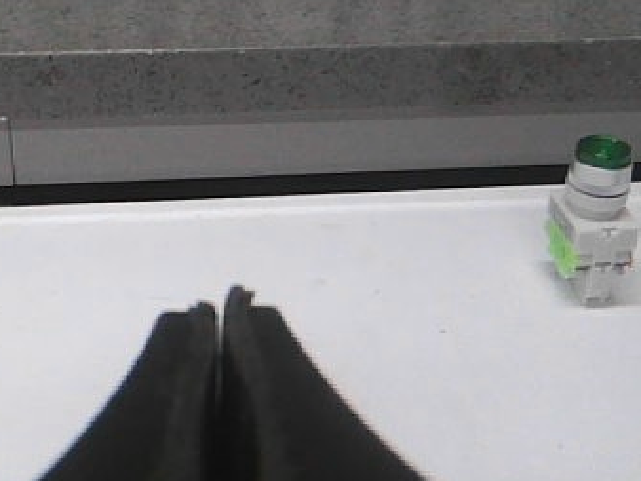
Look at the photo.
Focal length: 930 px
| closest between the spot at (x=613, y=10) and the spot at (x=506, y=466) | The spot at (x=506, y=466). |
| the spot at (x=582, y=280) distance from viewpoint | 19 inches. |
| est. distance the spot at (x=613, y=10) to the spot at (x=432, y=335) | 9 inches. |
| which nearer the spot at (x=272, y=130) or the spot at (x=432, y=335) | The spot at (x=432, y=335). |
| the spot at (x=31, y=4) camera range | 21 inches. |
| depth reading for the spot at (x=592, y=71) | 21 inches. |
